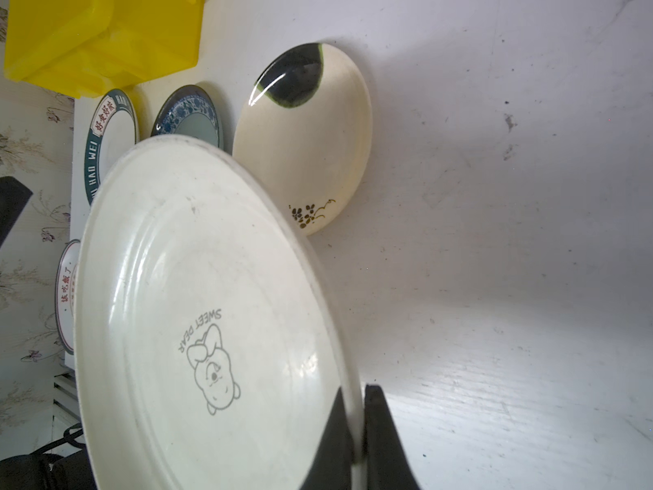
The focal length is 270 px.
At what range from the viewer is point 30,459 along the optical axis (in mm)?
357

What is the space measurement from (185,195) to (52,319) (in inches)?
27.21

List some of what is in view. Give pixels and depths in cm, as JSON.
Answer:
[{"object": "cream bear plate", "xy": [196, 297], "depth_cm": 15.8}]

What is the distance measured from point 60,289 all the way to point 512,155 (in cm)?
73.8

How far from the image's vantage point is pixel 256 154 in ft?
0.914

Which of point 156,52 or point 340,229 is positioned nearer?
point 340,229

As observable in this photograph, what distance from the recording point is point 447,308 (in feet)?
0.571

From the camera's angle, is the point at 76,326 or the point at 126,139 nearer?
the point at 76,326

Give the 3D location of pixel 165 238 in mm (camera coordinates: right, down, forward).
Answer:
(-90, -4, 167)

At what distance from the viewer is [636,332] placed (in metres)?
0.120

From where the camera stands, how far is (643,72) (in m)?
0.121

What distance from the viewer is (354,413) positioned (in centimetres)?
7.6

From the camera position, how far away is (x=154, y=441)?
0.181 m

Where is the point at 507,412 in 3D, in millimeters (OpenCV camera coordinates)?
(108, 93, 152)

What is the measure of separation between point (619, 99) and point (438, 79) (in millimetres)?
100

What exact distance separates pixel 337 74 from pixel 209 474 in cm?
26.0

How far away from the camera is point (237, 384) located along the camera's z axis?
0.143 m
